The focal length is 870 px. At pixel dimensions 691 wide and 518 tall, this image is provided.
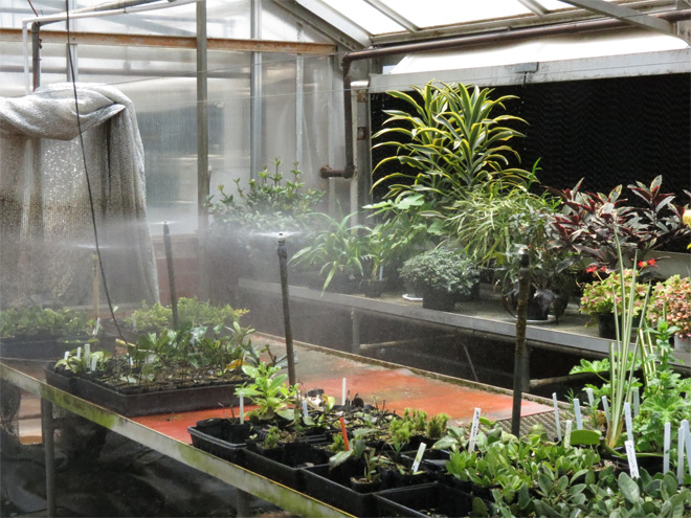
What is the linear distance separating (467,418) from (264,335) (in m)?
0.66

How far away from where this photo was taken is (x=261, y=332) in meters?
2.21

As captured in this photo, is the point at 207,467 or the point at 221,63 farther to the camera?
the point at 221,63

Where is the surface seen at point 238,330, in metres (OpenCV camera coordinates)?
(-0.28, 0.19, 2.28)

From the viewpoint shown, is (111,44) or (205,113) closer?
(205,113)

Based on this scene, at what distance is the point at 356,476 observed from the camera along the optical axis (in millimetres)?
1625

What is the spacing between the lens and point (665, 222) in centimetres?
135

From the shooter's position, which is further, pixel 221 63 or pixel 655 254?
pixel 221 63

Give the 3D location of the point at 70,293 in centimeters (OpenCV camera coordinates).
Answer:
(-85, 11, 271)

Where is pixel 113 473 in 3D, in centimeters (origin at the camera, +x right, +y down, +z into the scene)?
(-70, 65, 265)

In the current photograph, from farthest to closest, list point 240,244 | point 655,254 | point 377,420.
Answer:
point 240,244, point 377,420, point 655,254

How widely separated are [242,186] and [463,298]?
0.75 meters

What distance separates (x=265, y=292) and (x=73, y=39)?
1154 millimetres

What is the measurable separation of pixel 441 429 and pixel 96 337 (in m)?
1.34

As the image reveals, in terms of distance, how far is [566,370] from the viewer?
1.61 m

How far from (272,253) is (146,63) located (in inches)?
38.0

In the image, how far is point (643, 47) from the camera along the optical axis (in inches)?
50.9

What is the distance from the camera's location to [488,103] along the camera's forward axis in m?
1.50

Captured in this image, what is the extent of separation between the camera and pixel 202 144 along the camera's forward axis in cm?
227

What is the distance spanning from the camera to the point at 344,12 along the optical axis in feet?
5.93

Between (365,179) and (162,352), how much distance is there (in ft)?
2.95

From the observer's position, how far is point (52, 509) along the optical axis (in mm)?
2637

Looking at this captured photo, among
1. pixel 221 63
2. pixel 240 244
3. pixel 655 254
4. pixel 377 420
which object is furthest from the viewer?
pixel 221 63
